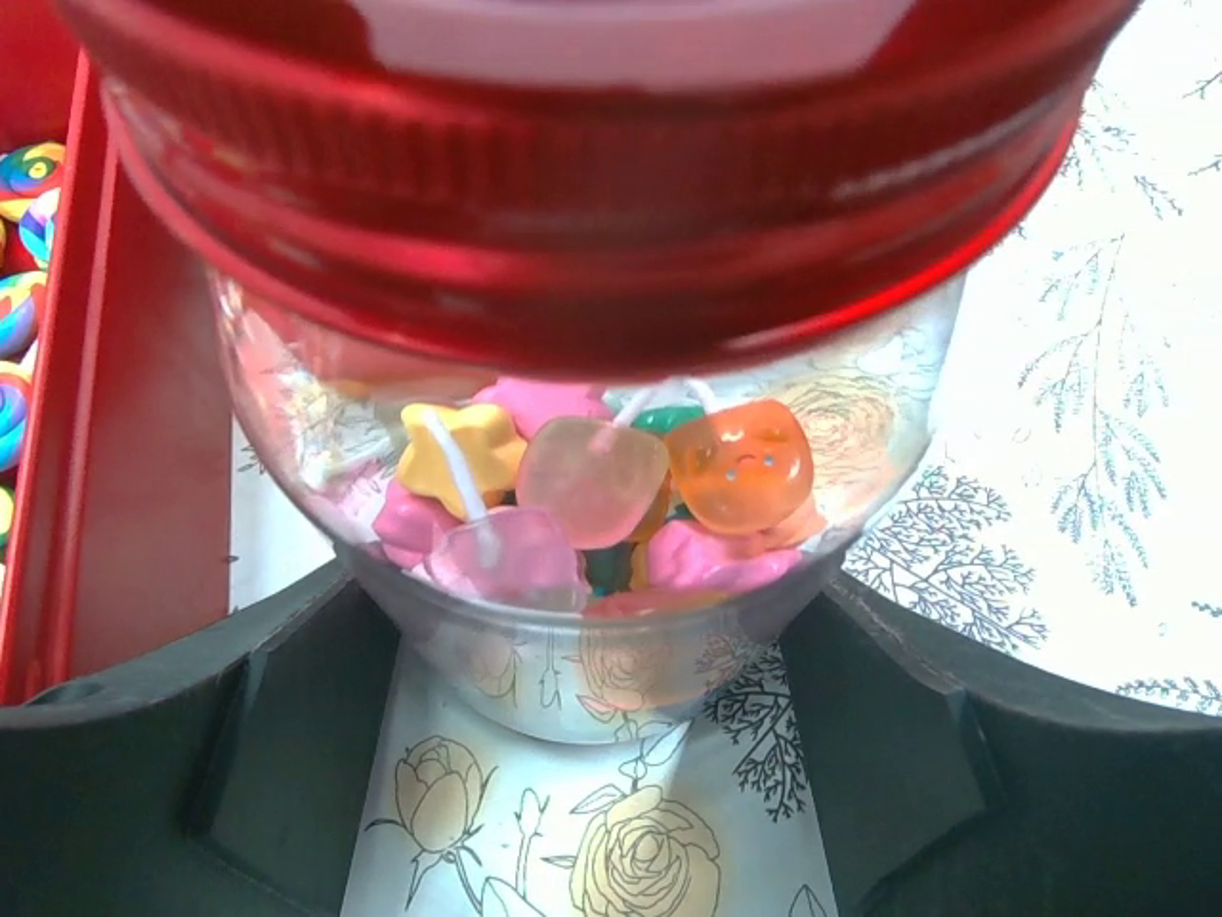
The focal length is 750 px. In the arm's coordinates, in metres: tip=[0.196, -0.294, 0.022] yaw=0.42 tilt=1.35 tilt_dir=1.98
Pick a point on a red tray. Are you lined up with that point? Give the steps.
Red tray: pixel (121, 526)
Going straight down, the gripper lands at: (587, 566)
Offset right in the picture ≈ -0.071 m
Offset up in the picture ≈ -0.010 m (measured in the arm's xy plane; from this camera angle, the point appears above the landing spot)
Picture right, in the arm's axes = (cos(yaw), sin(yaw)) = (cos(0.42), sin(0.42)) = (0.913, 0.408)
Picture up, in the arm's axes = (-sin(yaw), cos(yaw)) = (-0.408, 0.913)
Move = offset right · picture right + offset up · picture up = -0.071 · (0.913, 0.408) + (-0.010) · (-0.408, 0.913) = (-0.061, -0.038) m
Goal = tip + move = (0.196, -0.294) + (-0.061, -0.038) = (0.135, -0.332) m
Distance to move = √((-0.061)² + (-0.038)²) = 0.072 m
Lined up (within 0.02 m)? 0.072 ≥ 0.02, so no
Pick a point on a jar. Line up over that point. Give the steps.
Jar: pixel (587, 285)
Going straight down, the gripper lands at: (587, 566)
Offset right in the picture ≈ -0.004 m
Offset up in the picture ≈ -0.021 m (measured in the arm's xy plane; from this camera angle, the point appears above the landing spot)
Picture right, in the arm's axes = (cos(yaw), sin(yaw)) = (cos(0.42), sin(0.42)) = (0.913, 0.408)
Picture up, in the arm's axes = (-sin(yaw), cos(yaw)) = (-0.408, 0.913)
Move = offset right · picture right + offset up · picture up = -0.004 · (0.913, 0.408) + (-0.021) · (-0.408, 0.913) = (0.005, -0.021) m
Goal = tip + move = (0.196, -0.294) + (0.005, -0.021) = (0.201, -0.315) m
Distance to move = √(0.005² + (-0.021)²) = 0.022 m
Lined up to begin with (within 0.02 m)? 0.022 ≥ 0.02, so no
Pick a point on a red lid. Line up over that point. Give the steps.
Red lid: pixel (587, 190)
Going straight down, the gripper lands at: (587, 566)
Offset right in the picture ≈ -0.005 m
Offset up in the picture ≈ -0.020 m (measured in the arm's xy plane; from this camera angle, the point appears above the landing spot)
Picture right, in the arm's axes = (cos(yaw), sin(yaw)) = (cos(0.42), sin(0.42)) = (0.913, 0.408)
Picture up, in the arm's axes = (-sin(yaw), cos(yaw)) = (-0.408, 0.913)
Move = offset right · picture right + offset up · picture up = -0.005 · (0.913, 0.408) + (-0.020) · (-0.408, 0.913) = (0.004, -0.020) m
Goal = tip + move = (0.196, -0.294) + (0.004, -0.020) = (0.200, -0.314) m
Distance to move = √(0.004² + (-0.020)²) = 0.02040 m
Lined up to begin with (within 0.02 m)? 0.02040 ≥ 0.02, so no
